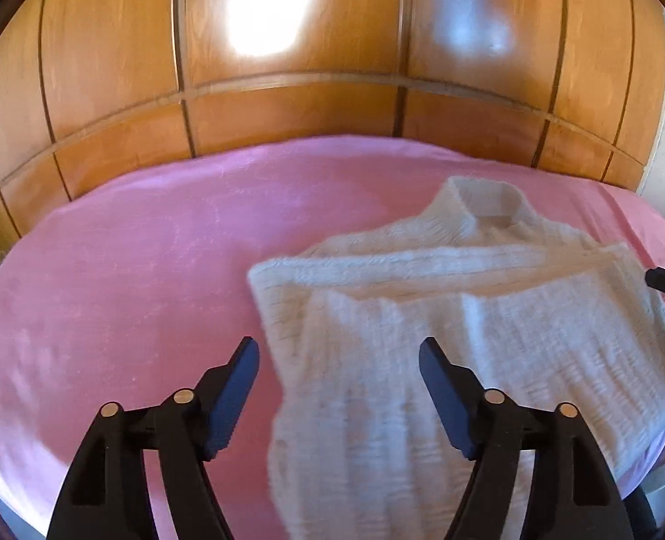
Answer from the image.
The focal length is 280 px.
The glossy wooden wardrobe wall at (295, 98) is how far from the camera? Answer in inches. 17.3 inches.
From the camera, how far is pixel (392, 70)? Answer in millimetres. 411 millimetres.
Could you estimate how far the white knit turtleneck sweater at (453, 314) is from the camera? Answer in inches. 7.3 inches.
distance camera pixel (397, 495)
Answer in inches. 4.3 inches.
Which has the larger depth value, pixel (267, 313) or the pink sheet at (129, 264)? The pink sheet at (129, 264).
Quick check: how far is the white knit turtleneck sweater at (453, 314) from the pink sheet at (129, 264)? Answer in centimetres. 33.3 centimetres.
